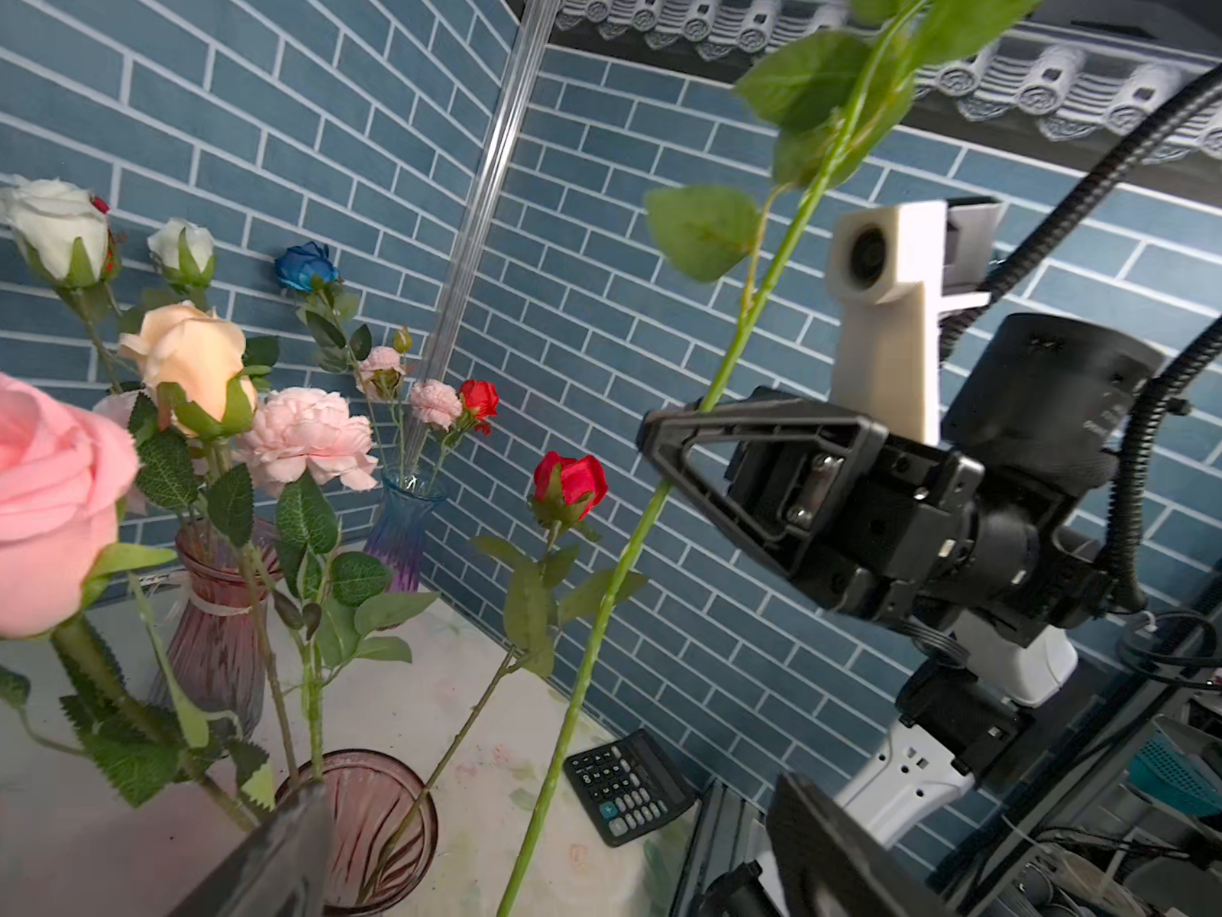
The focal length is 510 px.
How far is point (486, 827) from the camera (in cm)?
58.3
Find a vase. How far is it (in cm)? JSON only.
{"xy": [409, 504], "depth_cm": 73.9}
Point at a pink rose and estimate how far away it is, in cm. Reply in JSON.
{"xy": [307, 431], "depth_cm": 27.5}
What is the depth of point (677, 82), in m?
0.70
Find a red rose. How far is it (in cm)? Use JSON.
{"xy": [582, 475], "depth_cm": 40.3}
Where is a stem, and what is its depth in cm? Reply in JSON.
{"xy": [816, 189], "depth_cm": 18.2}
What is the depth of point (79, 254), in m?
0.33
